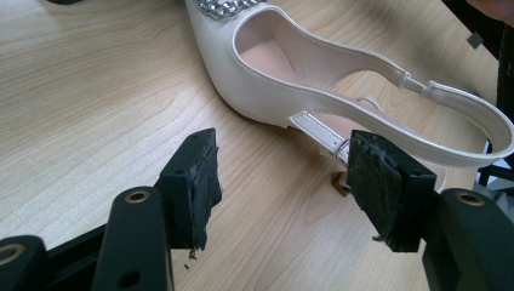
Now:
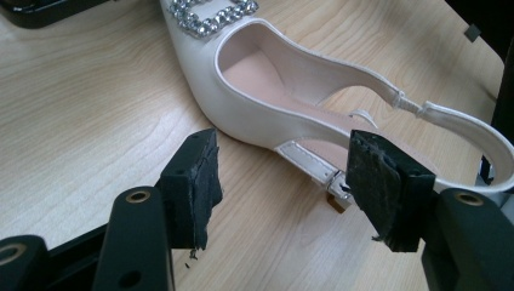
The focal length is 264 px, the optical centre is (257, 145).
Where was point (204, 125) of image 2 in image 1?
[217, 104]
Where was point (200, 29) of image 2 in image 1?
[220, 11]
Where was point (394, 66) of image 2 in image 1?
[399, 64]
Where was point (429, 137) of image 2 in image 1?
[431, 133]
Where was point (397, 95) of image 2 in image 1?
[402, 75]
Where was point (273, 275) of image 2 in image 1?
[278, 248]
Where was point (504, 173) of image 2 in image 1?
[502, 145]
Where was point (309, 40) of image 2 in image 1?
[318, 35]
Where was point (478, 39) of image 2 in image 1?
[480, 46]
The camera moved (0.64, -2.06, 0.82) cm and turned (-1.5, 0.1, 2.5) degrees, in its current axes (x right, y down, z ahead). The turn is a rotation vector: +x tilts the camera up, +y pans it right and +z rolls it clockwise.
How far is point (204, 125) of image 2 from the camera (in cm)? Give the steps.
Match in image 1: (217, 104)
Lens distortion: small
Corrected for the turn = (217, 104) rotated by (1.5, -0.1, -2.5) degrees = (214, 99)
Disparity in y = 99 − 125 = -26 px
Pixels from centre = 99 − 145 = -46 px
Depth = (focal length × move down − pixels from centre × move ahead) ÷ disparity = (264 × (-2.06) − (-46) × 0.82) ÷ (-26) = (-543.84 − (-37.72)) ÷ (-26) = -506.12 ÷ (-26) = 19.5 cm
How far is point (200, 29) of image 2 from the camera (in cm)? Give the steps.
Match in image 1: (220, 11)
Lens distortion: small
Corrected for the turn = (220, 11) rotated by (1.5, -0.1, -2.5) degrees = (213, 4)
Disparity in y = 4 − 29 = -25 px
Pixels from centre = 4 − 145 = -141 px
Depth = (focal length × move down − pixels from centre × move ahead) ÷ disparity = (264 × (-2.06) − (-141) × 0.82) ÷ (-25) = (-543.84 − (-115.62)) ÷ (-25) = -428.22 ÷ (-25) = 17.1 cm
